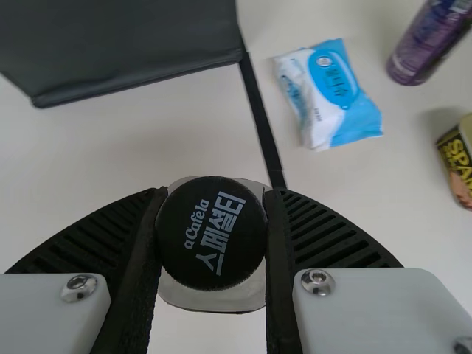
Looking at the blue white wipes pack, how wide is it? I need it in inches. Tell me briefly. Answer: roughly 3.1 in
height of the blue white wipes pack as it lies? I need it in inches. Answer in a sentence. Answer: Its top is 2.3 in up.
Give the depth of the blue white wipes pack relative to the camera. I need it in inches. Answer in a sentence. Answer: The blue white wipes pack sits about 12.5 in away.
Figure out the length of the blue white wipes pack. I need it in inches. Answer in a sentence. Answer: It's 4.7 in long.
